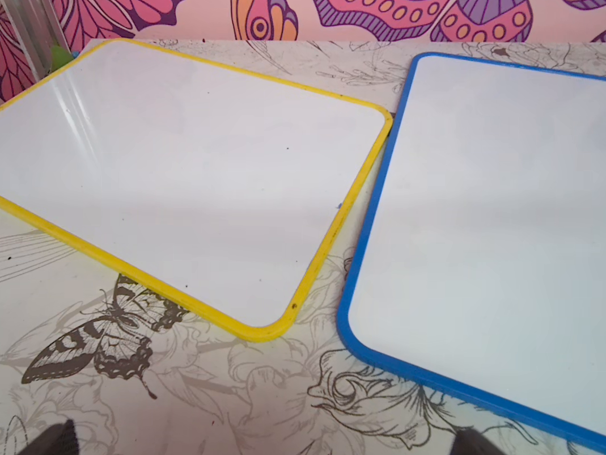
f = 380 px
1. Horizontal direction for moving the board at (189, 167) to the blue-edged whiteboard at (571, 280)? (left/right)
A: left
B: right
B
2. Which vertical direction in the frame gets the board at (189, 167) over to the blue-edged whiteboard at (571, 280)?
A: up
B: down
B
